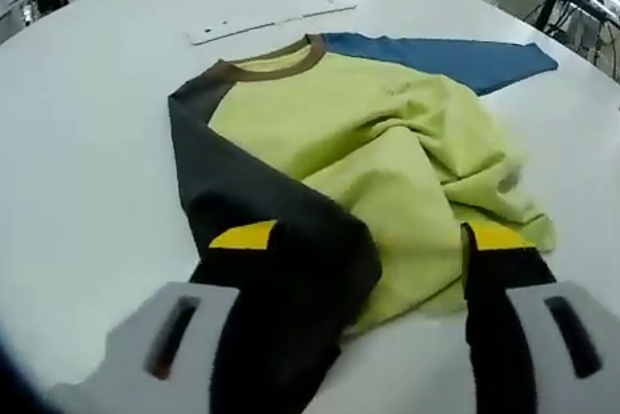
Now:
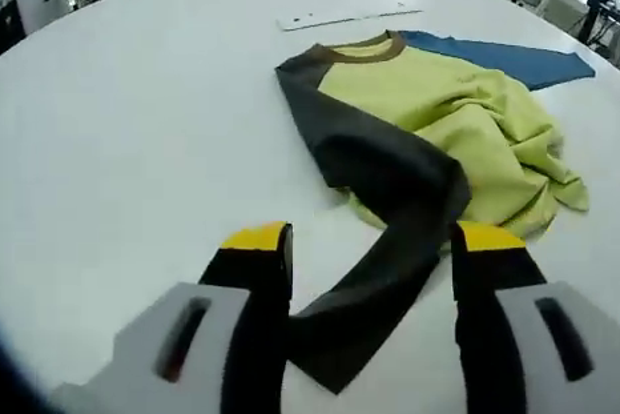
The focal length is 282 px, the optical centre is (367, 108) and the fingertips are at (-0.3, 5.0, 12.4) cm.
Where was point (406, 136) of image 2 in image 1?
[294, 190]
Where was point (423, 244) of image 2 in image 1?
[318, 332]
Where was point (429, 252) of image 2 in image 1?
[325, 342]
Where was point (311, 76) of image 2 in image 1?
[206, 104]
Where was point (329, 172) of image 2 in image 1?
[203, 239]
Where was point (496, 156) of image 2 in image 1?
[422, 210]
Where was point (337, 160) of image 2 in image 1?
[208, 228]
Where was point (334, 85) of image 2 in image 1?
[228, 115]
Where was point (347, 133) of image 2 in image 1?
[221, 190]
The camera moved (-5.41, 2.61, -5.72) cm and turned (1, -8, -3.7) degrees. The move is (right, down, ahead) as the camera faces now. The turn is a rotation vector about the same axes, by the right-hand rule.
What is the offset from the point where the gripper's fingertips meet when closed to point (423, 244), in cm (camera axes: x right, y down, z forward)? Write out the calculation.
Same point in image 1: (318, 332)
Lens distortion: too large to triangulate
Depth by eye ≈ 17.1 cm
Right of the camera ≈ 3.8 cm
Down from the camera ≈ 9.2 cm
From the fingertips = (right, down, depth) − fingertips = (3.8, 9.2, 17.1) − (-0.3, 5.0, 12.4) = (4.1, 4.2, 4.7) cm
Would closing now pinch that exact spot? no
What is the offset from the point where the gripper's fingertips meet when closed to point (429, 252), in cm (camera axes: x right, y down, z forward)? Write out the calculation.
Same point in image 1: (325, 342)
Lens distortion: too large to triangulate
Depth by eye ≈ 16.7 cm
Right of the camera ≈ 4.1 cm
Down from the camera ≈ 9.6 cm
From the fingertips = (right, down, depth) − fingertips = (4.1, 9.6, 16.7) − (-0.3, 5.0, 12.4) = (4.4, 4.6, 4.3) cm
Would closing now pinch that exact spot? no
